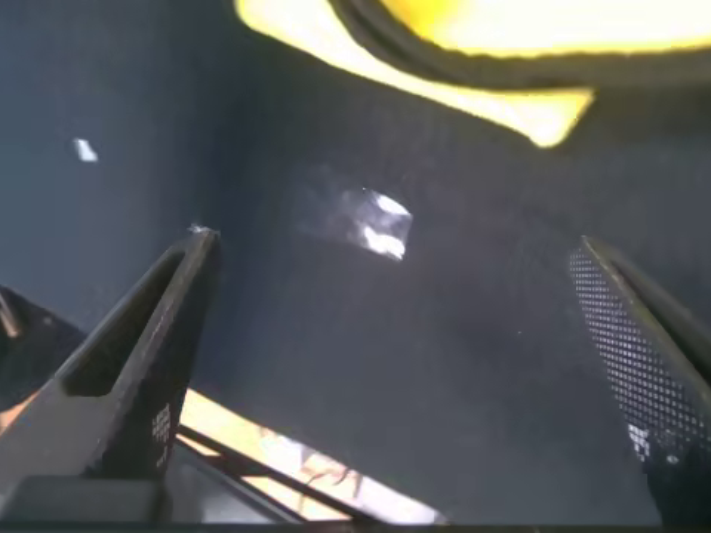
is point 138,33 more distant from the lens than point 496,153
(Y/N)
Y

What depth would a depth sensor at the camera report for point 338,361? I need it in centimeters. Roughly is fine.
25 centimeters

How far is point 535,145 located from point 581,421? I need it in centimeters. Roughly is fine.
11 centimeters

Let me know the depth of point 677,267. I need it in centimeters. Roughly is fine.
16 centimeters

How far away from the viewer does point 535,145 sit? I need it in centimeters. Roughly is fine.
18 centimeters

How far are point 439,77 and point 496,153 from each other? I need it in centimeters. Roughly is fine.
4 centimeters

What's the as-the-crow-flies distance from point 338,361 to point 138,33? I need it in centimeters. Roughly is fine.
20 centimeters

